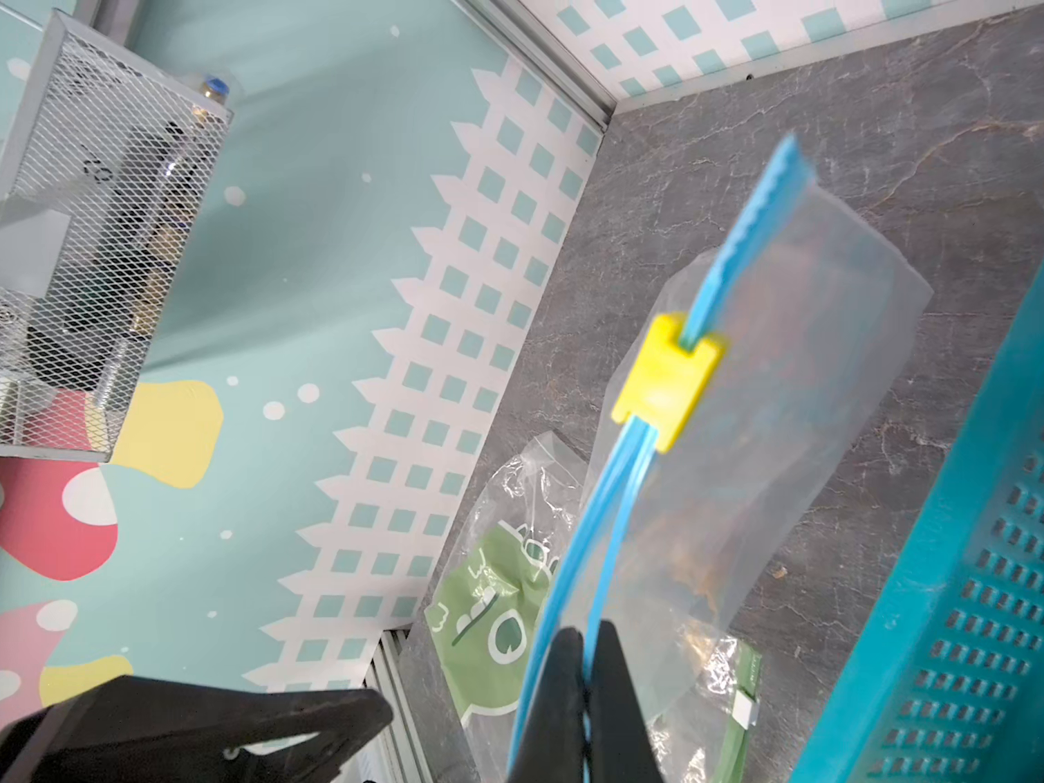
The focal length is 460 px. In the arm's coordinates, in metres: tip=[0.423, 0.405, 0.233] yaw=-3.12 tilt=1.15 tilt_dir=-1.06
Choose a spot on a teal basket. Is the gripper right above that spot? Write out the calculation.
Teal basket: pixel (997, 687)
Spot straight below the gripper: (908, 664)
Offset right in the picture ≈ 0.038 m
Offset up in the picture ≈ -0.007 m
Picture right, in the arm's axes = (cos(yaw), sin(yaw)) = (cos(-3.12), sin(-3.12)) = (-1.000, -0.022)
Picture up, in the arm's axes = (-sin(yaw), cos(yaw)) = (0.022, -1.000)
Move = offset right × picture right + offset up × picture up = 0.038 × (-1.000, -0.022) + (-0.007) × (0.022, -1.000) = (-0.038, 0.006) m
Goal = tip + move = (0.423, 0.405) + (-0.038, 0.006) = (0.385, 0.411) m
Distance to move = √((-0.038)² + 0.006²) = 0.038 m
Lined up (within 0.02 m)? 0.038 ≥ 0.02, so no
